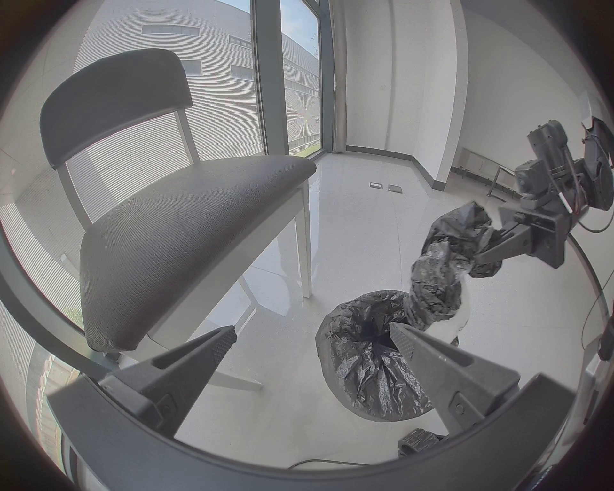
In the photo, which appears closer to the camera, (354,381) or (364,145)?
(354,381)

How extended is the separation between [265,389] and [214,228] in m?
0.45

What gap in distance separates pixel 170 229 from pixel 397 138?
2938 millimetres

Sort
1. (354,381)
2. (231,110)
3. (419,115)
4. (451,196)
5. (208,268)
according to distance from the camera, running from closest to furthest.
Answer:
(208,268)
(354,381)
(231,110)
(451,196)
(419,115)

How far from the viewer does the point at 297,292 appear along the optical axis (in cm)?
58.0

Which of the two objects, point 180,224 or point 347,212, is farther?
point 347,212

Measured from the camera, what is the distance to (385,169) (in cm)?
170.3

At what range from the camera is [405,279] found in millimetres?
605

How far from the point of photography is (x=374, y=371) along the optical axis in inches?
8.28

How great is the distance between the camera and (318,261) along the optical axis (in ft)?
2.27

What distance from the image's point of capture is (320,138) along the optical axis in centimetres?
215.2

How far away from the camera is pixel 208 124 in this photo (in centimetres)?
63.4

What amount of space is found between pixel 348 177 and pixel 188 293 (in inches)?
61.71

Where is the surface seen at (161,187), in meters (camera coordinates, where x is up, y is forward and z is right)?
(0.111, 0.236, -0.273)

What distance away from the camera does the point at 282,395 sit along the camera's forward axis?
337 mm

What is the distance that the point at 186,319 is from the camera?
0.400 ft

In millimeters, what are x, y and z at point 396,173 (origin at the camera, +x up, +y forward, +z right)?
(798, 1592, 986)

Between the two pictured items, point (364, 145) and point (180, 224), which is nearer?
point (180, 224)

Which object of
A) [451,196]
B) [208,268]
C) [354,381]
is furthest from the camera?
[451,196]

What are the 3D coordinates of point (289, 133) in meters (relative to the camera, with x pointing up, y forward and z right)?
(1.051, 1.348, -0.163)

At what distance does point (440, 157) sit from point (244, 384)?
198.5cm

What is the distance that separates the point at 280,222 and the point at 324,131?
2.46 metres

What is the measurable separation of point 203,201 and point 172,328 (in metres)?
0.13
